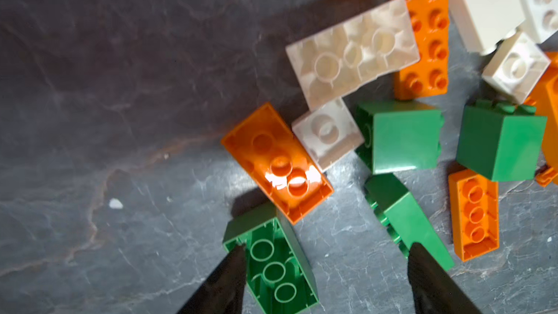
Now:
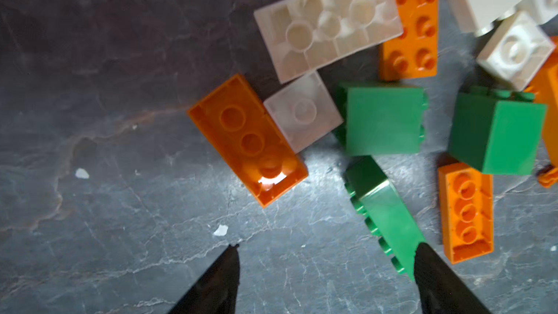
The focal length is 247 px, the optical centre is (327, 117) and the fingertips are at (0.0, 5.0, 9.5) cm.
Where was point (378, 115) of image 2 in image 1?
[401, 136]
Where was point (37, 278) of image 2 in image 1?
[74, 306]
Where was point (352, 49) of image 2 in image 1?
[373, 75]
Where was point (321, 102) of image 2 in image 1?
[344, 124]
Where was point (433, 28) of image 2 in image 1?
[444, 50]
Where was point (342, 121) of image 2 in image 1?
[364, 141]
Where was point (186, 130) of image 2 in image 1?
[215, 156]
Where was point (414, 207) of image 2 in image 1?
[427, 212]
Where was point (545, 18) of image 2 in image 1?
[543, 37]
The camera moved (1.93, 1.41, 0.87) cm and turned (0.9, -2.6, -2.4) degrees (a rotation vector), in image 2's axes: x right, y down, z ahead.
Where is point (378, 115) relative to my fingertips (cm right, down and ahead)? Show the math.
Same point in image 1: (401, 136)
Lens distortion: small
Without the rotation = (401, 136) rotated by (-0.9, 2.6, 2.4) degrees = (413, 144)
Parallax in x = 413 - 378 = 35 px
Pixels from centre = 413 - 327 = 86 px
Depth = (focal length * move right - pixels from centre * move ahead) / parallax = (247 * 1.93 - 86 * 0.87) / 35 = (476.71 - 74.82) / 35 = 401.89 / 35 = 11.5 cm
Right of the camera = (x - centre x) * depth / focal length = (378 - 327) * 11.5 / 247 = 2.4 cm
Down from the camera = (y - centre y) * depth / focal length = (115 - 117) * 11.5 / 247 = -0.1 cm
From the fingertips = (right, down, depth) - fingertips = (2.4, -0.1, 11.5) - (0.0, 5.0, 9.5) = (2.4, -5.1, 2.0) cm
Between the fingers? no
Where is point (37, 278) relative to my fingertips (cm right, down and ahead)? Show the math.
Same point in image 1: (74, 306)
Lens distortion: small
Without the rotation = (74, 306) rotated by (-0.9, 2.6, 2.4) degrees = (86, 293)
Parallax in x = 86 - 37 = 49 px
Pixels from centre = 86 - 327 = -241 px
Depth = (focal length * move right - pixels from centre * move ahead) / parallax = (247 * 1.93 - (-241) * 0.87) / 49 = (476.71 - (-209.67)) / 49 = 686.38 / 49 = 14.0 cm
Right of the camera: about -16.5 cm
Down from the camera: about 8.6 cm
From the fingertips = (right, down, depth) - fingertips = (-16.5, 8.6, 14.0) - (0.0, 5.0, 9.5) = (-16.5, 3.6, 4.5) cm
Between the fingers? no
